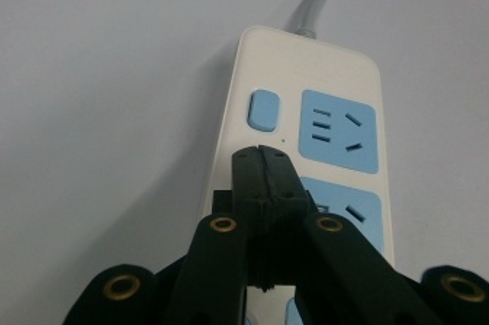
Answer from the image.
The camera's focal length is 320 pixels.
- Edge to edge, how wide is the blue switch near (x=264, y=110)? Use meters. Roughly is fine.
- The estimated width of the blue switch near (x=264, y=110) is 0.01 m.
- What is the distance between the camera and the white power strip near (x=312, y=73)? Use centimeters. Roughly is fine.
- The distance from the camera to the white power strip near (x=312, y=73) is 14 cm.
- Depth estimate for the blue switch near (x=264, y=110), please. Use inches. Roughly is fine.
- The camera is separated from the blue switch near (x=264, y=110) by 5 in.
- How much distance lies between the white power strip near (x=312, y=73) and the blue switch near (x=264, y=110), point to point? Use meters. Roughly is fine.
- The real-world distance between the white power strip near (x=312, y=73) and the blue switch near (x=264, y=110) is approximately 0.03 m.
